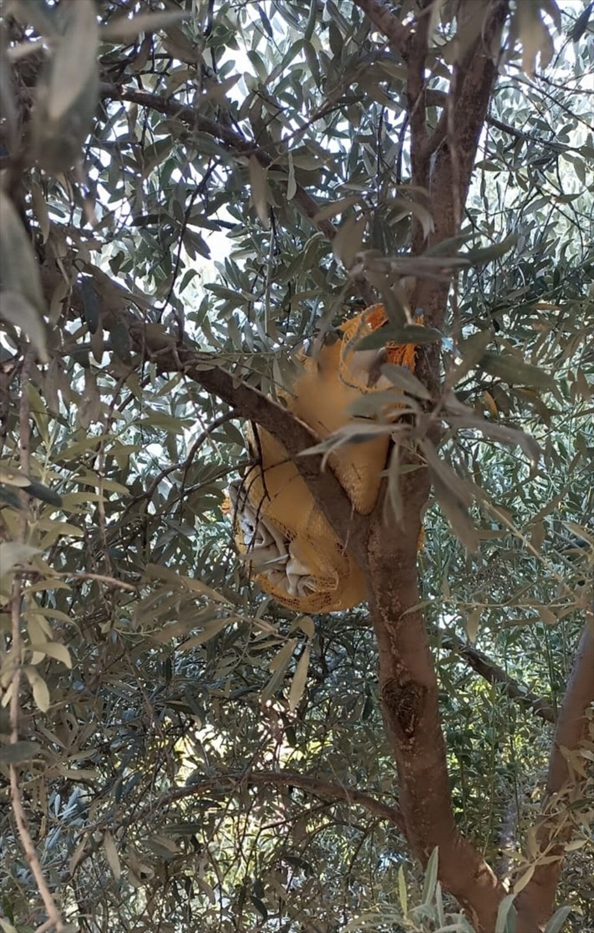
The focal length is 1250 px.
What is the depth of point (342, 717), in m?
2.52
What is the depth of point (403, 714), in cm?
200.4
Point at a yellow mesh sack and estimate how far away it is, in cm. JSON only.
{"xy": [289, 501], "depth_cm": 194.6}
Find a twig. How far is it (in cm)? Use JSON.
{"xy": [496, 675], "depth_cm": 261.4}
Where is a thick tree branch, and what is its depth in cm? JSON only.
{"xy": [235, 398], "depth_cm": 174.9}
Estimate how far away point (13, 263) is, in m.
1.07
